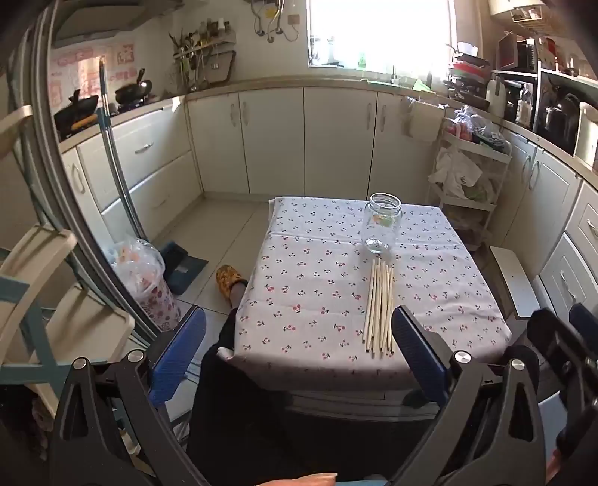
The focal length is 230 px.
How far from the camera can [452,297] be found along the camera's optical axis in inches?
14.79

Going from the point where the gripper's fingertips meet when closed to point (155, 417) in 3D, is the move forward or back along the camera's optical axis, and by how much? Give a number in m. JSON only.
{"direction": "back", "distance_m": 0.091}

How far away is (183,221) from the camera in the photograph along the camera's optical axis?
1375 mm

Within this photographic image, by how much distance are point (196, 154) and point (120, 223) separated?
0.71 metres

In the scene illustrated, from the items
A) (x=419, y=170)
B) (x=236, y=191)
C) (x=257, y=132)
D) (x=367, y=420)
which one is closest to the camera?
(x=367, y=420)

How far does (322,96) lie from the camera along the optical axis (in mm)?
987

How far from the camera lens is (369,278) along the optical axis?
43.8 cm

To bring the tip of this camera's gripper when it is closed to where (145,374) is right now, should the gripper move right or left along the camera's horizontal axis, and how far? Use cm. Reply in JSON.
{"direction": "left", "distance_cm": 5.4}

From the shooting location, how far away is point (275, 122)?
1.13 meters

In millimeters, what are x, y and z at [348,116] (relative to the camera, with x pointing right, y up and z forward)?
(260, 645, 1022)

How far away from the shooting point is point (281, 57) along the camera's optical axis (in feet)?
4.15

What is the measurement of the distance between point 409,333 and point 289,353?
0.26 meters

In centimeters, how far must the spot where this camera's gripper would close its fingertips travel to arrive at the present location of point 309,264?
34.2

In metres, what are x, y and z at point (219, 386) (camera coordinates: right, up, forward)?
(-0.133, -0.245, 0.323)

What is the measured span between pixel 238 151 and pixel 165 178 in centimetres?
46.9

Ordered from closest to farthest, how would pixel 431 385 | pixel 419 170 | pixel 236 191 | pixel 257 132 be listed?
pixel 431 385, pixel 419 170, pixel 257 132, pixel 236 191

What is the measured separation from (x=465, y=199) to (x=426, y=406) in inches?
35.62

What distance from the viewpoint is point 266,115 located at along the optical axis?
111.0cm

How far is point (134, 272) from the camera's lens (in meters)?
0.62

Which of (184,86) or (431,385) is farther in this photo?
(184,86)

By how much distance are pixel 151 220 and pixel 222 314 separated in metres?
0.68

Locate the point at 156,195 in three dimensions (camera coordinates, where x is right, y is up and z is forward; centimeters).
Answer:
(-78.0, 26.3, 108.4)

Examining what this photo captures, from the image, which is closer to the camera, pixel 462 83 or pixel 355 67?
pixel 462 83

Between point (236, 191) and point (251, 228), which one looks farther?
point (236, 191)

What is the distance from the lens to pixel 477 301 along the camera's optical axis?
13.99 inches

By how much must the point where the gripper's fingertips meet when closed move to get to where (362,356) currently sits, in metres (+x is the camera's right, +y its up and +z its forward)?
(0.099, -0.135, 0.177)

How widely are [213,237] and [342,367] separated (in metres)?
1.11
